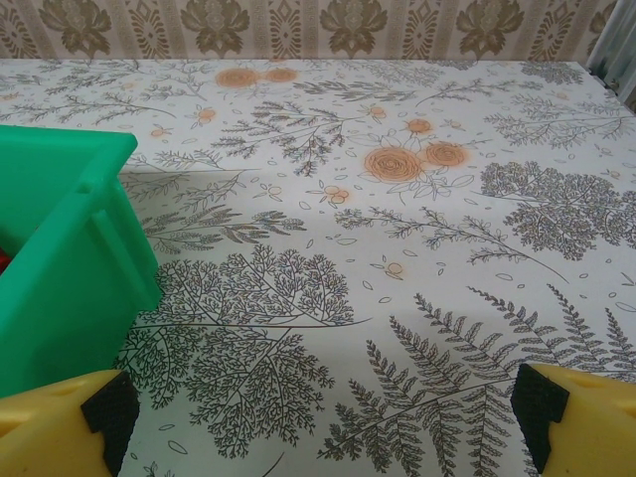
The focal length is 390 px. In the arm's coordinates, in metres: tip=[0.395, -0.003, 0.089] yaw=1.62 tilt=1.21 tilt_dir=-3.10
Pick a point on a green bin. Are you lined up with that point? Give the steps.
Green bin: at (78, 280)
Spot straight below the gripper: (323, 467)
Error right in the picture ≈ -0.085 m
Error up in the picture ≈ 0.044 m
Picture right, in the arm's axes = (cos(yaw), sin(yaw)) = (cos(1.62), sin(1.62)) = (-0.049, 0.999)
Picture up, in the arm's axes = (-sin(yaw), cos(yaw)) = (-0.999, -0.049)
Move = error right · picture right + error up · picture up = -0.085 · (-0.049, 0.999) + 0.044 · (-0.999, -0.049) = (-0.040, -0.087) m
Target = tip + move = (0.395, -0.003) + (-0.040, -0.087) = (0.355, -0.090) m
Length of the move = √((-0.040)² + (-0.087)²) = 0.096 m
Lined up (within 0.02 m)? 0.096 ≥ 0.02, so no
